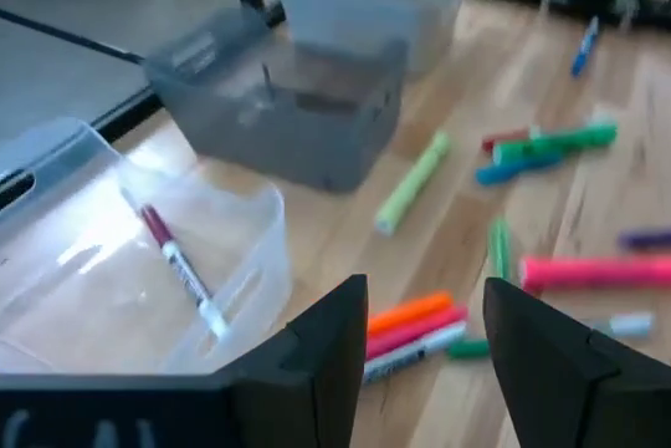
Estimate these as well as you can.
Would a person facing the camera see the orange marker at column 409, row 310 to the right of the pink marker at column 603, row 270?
yes
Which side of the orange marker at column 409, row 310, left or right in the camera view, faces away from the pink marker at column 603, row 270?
left
